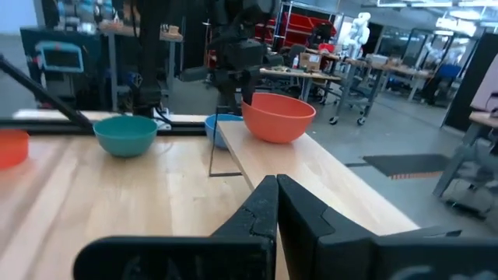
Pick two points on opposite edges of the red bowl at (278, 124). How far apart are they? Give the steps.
Physical size ≈ 12.1 cm
Edges: (242, 110), (306, 126)
Apparent size = sqrt((306 - 242)^2 + (126 - 110)^2) = 66 px
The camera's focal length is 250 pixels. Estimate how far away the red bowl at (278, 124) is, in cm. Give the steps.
Depth = focal length * physical size / apparent size = 250 * 12.1 / 66 = 45.8 cm
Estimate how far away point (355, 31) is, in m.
3.26
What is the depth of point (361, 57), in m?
3.52
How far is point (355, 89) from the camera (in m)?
4.44
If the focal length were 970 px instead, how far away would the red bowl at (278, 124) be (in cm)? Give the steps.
Depth = focal length * physical size / apparent size = 970 * 12.1 / 66 = 177.8 cm
